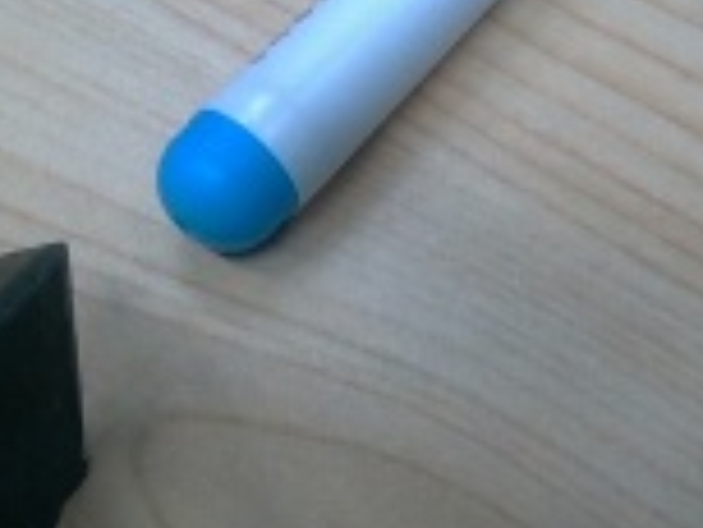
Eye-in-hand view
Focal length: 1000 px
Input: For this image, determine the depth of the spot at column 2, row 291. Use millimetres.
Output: Looks like 79 millimetres.
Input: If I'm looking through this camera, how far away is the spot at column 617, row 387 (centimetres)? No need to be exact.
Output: About 10 centimetres from the camera.
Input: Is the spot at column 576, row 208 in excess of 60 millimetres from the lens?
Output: yes
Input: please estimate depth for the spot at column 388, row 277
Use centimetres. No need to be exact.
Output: Around 11 centimetres.
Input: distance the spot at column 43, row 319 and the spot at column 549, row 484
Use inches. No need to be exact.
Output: They're about 2 inches apart.
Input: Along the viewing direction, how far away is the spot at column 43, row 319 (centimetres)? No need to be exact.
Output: Looks like 8 centimetres.
